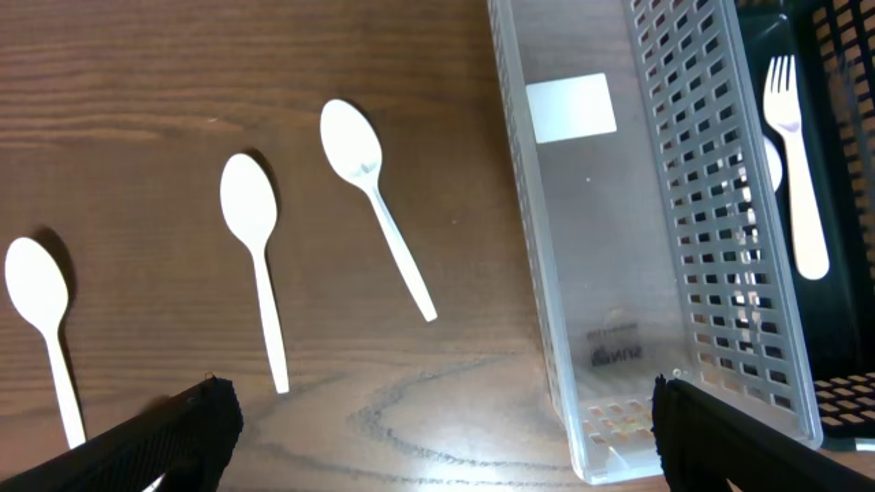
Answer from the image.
Question: How far should I advance the hand so its fingertips are level with the white plastic spoon located at (34, 279) in m?
Answer: 0.194

Question: How far to the side of the end effector does the white fork located at (782, 94) lie in m?
Answer: right: 0.247

Question: How far from the camera would you say the white fork located at (782, 94) is in m?
Answer: 0.318

